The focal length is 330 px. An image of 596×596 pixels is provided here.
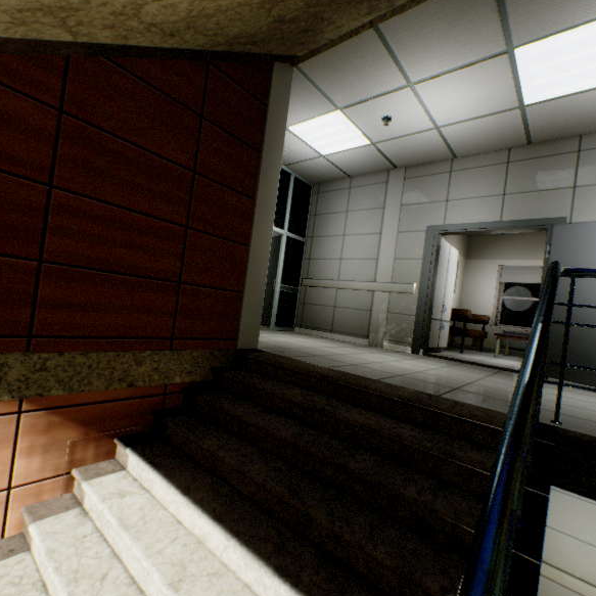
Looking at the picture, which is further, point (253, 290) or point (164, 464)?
point (253, 290)

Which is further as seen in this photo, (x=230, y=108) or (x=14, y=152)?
(x=230, y=108)

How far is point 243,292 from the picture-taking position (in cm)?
348

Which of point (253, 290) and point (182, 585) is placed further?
point (253, 290)

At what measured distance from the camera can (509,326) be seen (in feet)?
29.4

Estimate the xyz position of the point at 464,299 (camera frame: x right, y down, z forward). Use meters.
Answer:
(4.96, 0.04, 9.69)

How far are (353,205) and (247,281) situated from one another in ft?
12.8

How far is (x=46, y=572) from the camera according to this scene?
6.04 ft

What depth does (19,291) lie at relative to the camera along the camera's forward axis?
82.8 inches

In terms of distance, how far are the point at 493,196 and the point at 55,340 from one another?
5709mm

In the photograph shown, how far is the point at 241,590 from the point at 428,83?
486 centimetres

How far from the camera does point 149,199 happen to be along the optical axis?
2.69 meters

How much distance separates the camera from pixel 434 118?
4.46m

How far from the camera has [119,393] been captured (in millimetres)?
2605

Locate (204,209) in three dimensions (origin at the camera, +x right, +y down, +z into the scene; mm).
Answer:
(-866, -826, 3079)

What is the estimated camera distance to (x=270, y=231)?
12.1 ft

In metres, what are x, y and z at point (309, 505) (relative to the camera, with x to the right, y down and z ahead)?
(0.06, 1.11, 1.71)

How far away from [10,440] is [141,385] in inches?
33.1

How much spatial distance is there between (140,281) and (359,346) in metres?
3.92

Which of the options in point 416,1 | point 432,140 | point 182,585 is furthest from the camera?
point 432,140

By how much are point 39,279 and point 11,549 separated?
1.71m

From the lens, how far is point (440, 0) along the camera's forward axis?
287cm

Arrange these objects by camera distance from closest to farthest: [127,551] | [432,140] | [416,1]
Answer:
[127,551] < [416,1] < [432,140]
